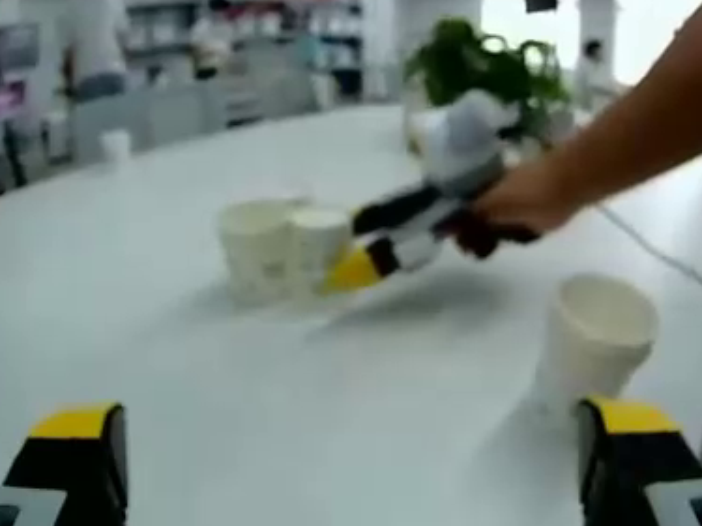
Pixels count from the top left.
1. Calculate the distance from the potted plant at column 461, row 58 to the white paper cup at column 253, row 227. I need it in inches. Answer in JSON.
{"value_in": 25.1}
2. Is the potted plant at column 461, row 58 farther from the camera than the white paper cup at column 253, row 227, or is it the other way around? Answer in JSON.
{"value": "potted plant"}
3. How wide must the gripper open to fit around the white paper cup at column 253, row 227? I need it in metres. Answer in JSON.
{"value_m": 0.057}
